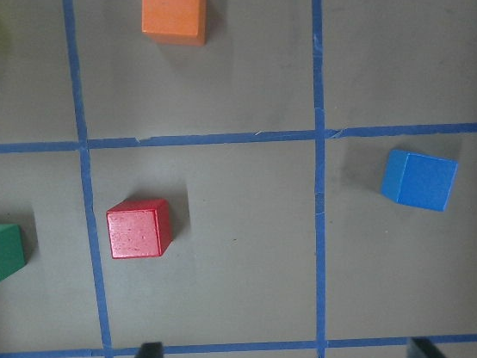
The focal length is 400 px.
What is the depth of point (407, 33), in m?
0.394
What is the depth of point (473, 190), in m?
0.426
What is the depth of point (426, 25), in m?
0.393
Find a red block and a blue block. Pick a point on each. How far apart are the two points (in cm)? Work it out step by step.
Red block: pixel (139, 228), depth ≈ 38.2 cm
Blue block: pixel (418, 181), depth ≈ 37.4 cm
Difference in the image plane ≈ 26.6 cm
Depth difference = 38.2 - 37.4 = 0.8 cm
Total distance = √(difference in the image plane² + depth difference²) = √(26.6² + 0.8²) = 26.6 cm
